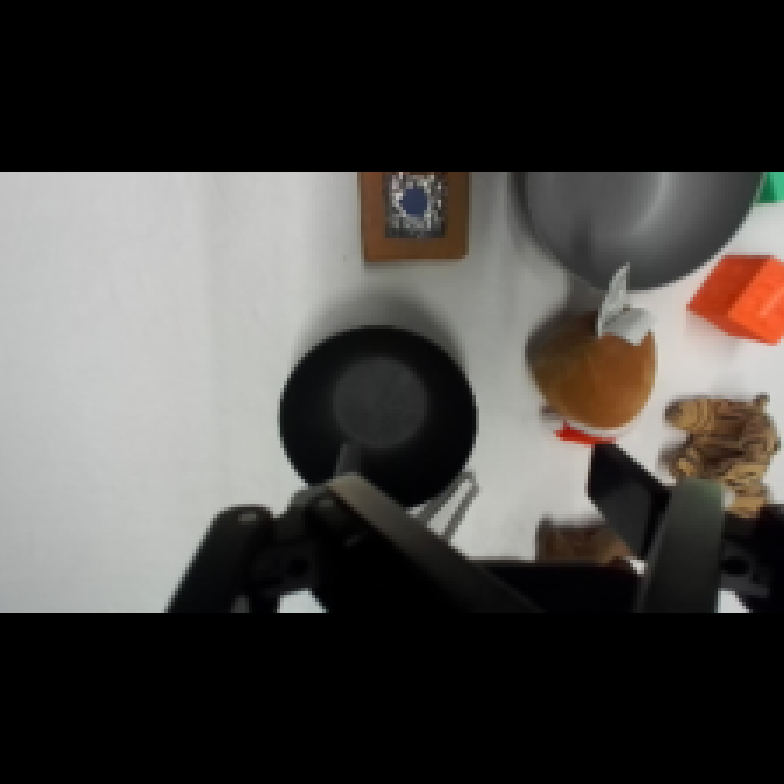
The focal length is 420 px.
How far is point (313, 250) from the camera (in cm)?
38.7
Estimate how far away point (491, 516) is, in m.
0.469
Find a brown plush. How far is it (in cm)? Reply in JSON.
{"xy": [593, 383], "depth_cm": 34.2}
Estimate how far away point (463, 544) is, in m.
0.481
